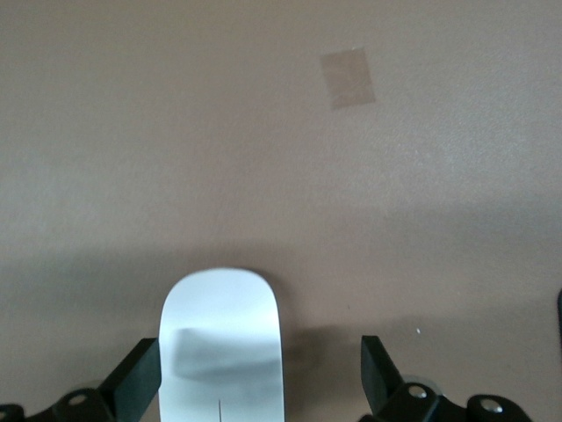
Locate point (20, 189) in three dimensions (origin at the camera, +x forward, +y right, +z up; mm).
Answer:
(178, -139, 13)

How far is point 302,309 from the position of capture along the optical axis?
0.177 m

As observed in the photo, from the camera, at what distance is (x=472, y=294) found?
0.579 ft

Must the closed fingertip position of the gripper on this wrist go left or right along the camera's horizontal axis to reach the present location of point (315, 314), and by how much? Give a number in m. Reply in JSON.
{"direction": "right", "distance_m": 0.027}

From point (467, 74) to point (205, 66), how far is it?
5.45 inches

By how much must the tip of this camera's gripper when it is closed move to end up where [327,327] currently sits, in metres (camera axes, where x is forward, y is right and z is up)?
(0.013, 0.033, 0.004)

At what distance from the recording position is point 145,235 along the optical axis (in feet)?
0.584

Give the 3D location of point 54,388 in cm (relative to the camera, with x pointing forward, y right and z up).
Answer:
(17.7, -12.1, -9.1)

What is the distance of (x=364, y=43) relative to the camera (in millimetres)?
178

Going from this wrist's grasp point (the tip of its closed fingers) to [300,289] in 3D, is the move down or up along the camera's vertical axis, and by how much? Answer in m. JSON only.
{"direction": "up", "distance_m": 0.023}

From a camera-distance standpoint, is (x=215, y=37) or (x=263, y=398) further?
(x=215, y=37)

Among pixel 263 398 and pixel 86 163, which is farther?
pixel 86 163

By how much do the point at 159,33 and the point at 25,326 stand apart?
17.0 centimetres

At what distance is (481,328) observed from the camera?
0.176 metres

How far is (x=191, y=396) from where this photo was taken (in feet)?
0.516

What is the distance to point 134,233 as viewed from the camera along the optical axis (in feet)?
0.584

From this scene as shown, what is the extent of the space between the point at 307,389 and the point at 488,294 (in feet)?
0.351

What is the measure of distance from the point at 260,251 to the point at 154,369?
0.072 meters

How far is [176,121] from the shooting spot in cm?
17.8

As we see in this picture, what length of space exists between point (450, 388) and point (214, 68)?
0.208 m

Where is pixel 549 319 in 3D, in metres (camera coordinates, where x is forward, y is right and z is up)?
(0.176, 0.139, -0.055)

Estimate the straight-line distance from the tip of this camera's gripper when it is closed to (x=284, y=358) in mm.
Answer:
21

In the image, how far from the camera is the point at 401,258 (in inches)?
6.97

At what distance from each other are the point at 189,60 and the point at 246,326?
13.9 cm
